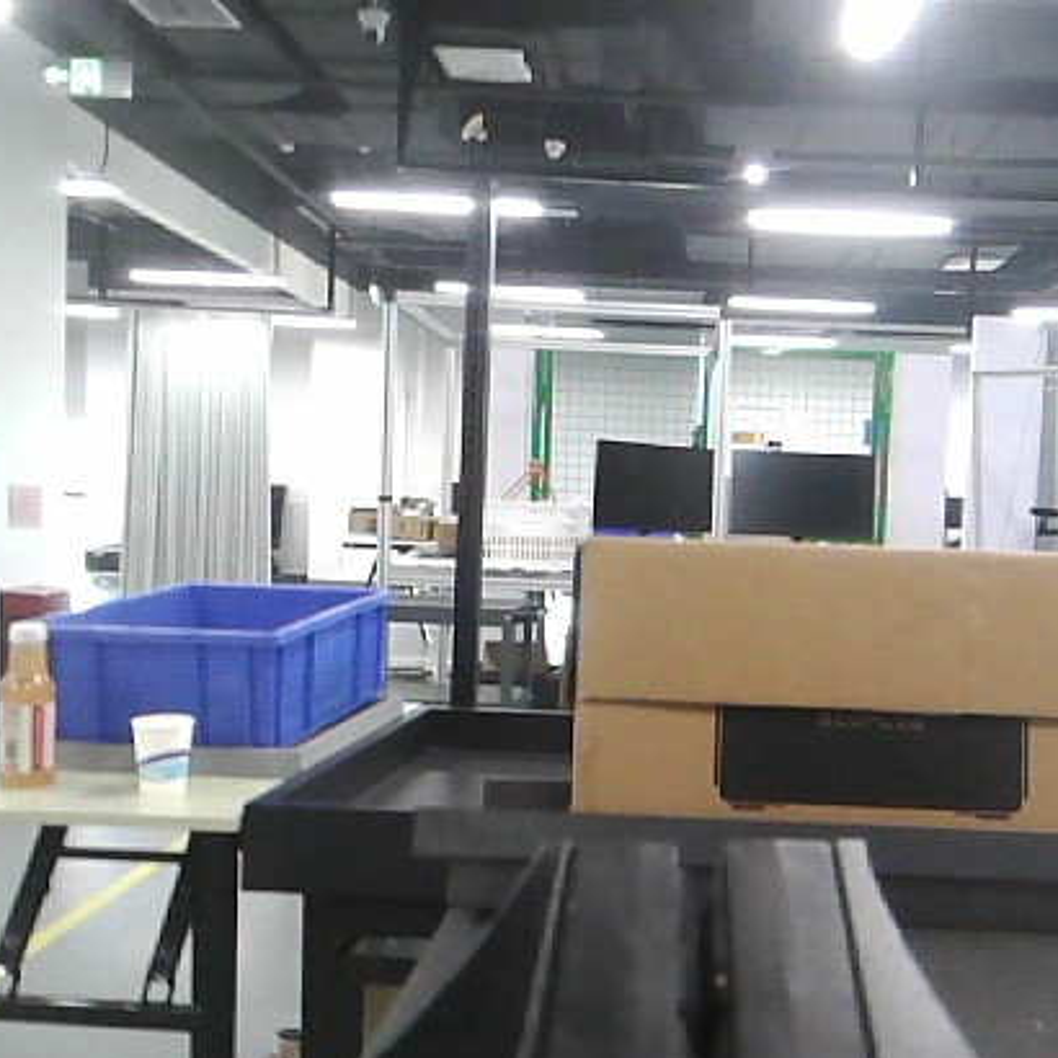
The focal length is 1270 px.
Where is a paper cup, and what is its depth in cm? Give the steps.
Location: (166, 749)
Edge pixels: (161, 713), (167, 782)
Span in pixels = sqrt((167 - 161)**2 + (782 - 713)**2) = 69 px
Actual span ~ 8.0 cm
Depth = focal length * actual span / span in pixels = 1270 * 8.0 / 69 = 147.2 cm
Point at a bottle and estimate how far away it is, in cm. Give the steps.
Location: (24, 708)
Edge pixels: (27, 623), (27, 785)
Span in pixels = 785 - 623 = 162 px
Actual span ~ 18.9 cm
Depth = focal length * actual span / span in pixels = 1270 * 18.9 / 162 = 148.2 cm
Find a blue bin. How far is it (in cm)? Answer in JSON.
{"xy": [218, 661], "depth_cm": 155.7}
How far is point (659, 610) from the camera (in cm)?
98.5
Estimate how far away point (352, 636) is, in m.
1.78
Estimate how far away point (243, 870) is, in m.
1.37
